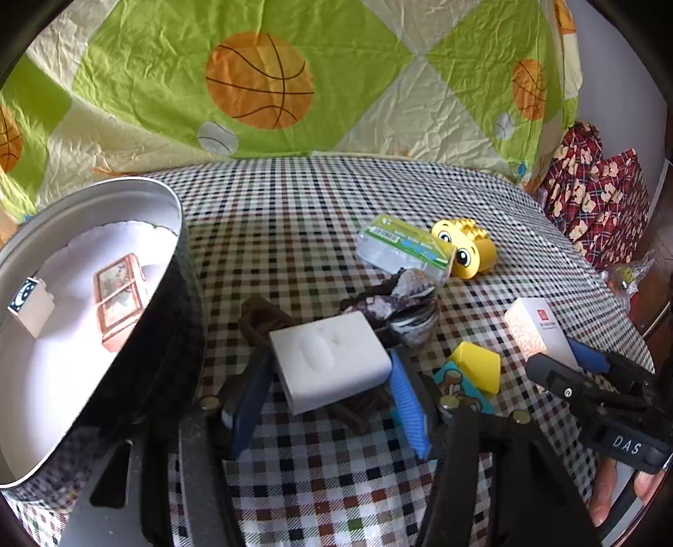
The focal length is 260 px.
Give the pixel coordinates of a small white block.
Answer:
(31, 311)

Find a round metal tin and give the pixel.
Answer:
[176,219]

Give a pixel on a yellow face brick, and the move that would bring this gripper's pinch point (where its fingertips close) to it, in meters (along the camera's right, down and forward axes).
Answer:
(467, 248), offset (0.119, -0.068, 0.066)

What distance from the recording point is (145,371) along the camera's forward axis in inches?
2.96

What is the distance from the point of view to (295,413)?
10.0 centimetres

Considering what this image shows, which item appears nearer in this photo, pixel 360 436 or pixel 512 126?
pixel 360 436

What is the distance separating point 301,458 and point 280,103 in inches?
15.77

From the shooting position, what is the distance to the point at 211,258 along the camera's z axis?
195 mm

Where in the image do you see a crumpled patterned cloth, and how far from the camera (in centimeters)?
(408, 303), 13.8 centimeters

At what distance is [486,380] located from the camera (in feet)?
0.383

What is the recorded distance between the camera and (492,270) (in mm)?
229

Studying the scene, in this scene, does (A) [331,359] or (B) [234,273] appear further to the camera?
(B) [234,273]

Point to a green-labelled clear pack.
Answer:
(403, 248)

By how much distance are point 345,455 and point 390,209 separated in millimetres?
256

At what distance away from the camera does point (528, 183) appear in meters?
0.459

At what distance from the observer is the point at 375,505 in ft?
0.289

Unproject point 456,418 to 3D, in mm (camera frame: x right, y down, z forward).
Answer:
(40, 41, 66)

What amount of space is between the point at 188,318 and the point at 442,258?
18.0 cm

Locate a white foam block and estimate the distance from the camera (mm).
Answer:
(332, 361), 106 mm

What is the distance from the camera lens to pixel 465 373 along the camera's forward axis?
0.119 m

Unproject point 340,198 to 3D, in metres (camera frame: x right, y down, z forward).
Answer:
(0.013, -0.104, 0.288)

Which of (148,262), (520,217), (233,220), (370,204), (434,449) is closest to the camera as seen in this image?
(434,449)

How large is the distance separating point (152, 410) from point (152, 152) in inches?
15.73
